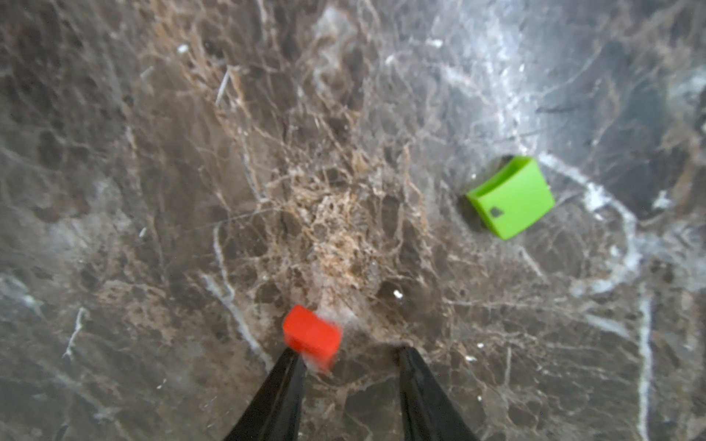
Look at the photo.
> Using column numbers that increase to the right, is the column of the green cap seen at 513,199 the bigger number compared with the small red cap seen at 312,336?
Yes.
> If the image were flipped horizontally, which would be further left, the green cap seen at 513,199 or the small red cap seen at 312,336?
The green cap.
